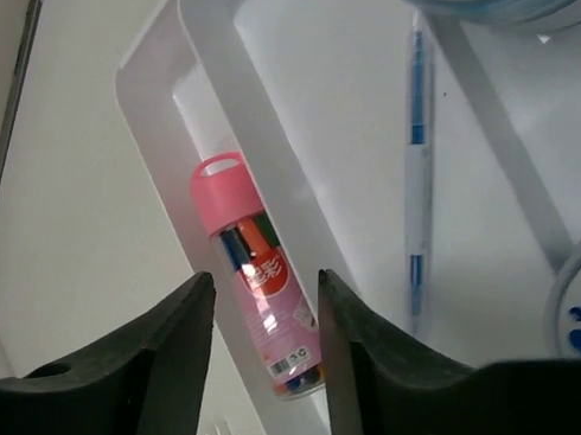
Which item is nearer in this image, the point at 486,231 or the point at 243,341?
the point at 486,231

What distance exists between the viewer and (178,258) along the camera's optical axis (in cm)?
35.2

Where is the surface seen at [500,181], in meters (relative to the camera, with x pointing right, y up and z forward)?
(0.081, 0.014, 0.182)

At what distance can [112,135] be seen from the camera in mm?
374

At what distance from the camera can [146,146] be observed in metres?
0.279

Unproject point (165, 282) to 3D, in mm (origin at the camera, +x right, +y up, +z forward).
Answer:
(-100, -52, 374)

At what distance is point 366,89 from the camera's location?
8.21 inches

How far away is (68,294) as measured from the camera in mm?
531

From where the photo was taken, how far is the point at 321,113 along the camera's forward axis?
0.229 metres

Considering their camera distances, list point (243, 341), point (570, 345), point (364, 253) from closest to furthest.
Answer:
point (570, 345) < point (364, 253) < point (243, 341)

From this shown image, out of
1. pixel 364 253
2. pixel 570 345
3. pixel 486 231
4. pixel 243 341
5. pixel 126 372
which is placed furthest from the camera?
pixel 243 341

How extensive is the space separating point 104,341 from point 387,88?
15.8cm

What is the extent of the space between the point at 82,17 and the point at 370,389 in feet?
1.274

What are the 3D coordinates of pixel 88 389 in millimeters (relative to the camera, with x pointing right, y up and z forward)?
(-25, -21, 57)

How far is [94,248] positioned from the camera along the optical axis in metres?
0.450

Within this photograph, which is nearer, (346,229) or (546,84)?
(546,84)

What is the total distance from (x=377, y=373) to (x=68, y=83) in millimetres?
418

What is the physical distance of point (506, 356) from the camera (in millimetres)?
195

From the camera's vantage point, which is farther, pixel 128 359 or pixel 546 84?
pixel 546 84

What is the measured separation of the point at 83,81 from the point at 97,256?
6.52 inches

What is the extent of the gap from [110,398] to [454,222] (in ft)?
0.551

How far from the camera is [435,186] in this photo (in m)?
0.200

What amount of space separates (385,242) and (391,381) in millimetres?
163
